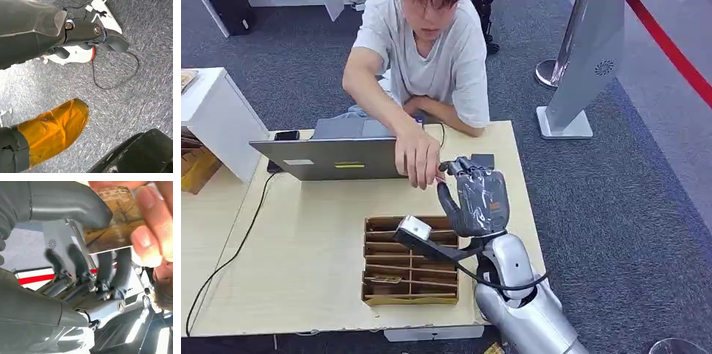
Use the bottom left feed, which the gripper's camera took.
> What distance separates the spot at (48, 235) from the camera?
~1.5m
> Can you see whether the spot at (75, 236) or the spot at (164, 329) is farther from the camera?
the spot at (164, 329)
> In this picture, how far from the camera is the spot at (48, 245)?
~1.5m
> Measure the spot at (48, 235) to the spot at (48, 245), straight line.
~0.1m
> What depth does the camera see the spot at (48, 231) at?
~1.5m
